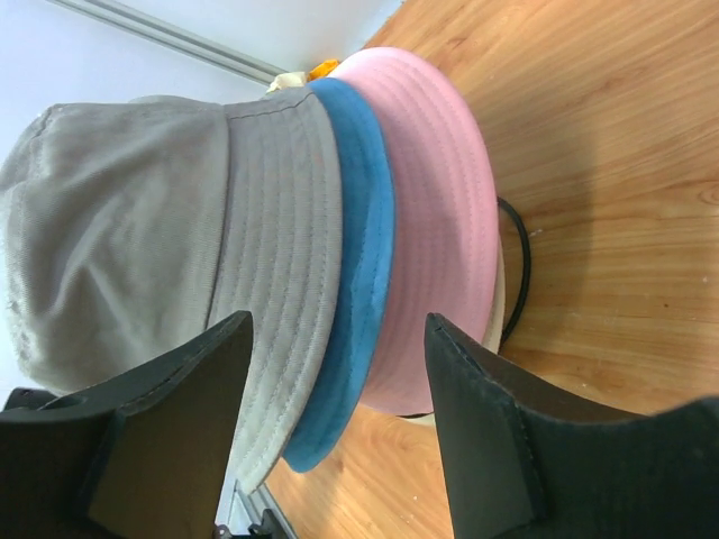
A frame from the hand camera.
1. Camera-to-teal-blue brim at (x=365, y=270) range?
18.5 cm.
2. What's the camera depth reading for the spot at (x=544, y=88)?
32.0 cm.
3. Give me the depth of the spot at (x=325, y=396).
19.6 cm.
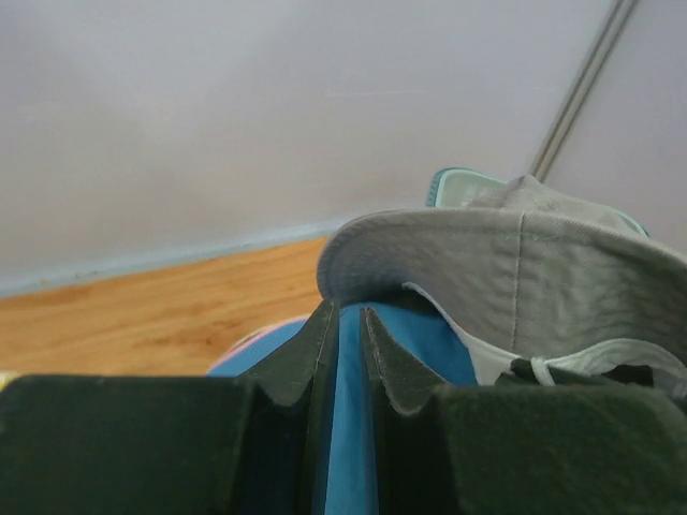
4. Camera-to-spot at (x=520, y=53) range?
68.2 cm.
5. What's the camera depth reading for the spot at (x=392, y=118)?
66.2 cm.
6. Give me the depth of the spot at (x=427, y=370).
8.9 cm.
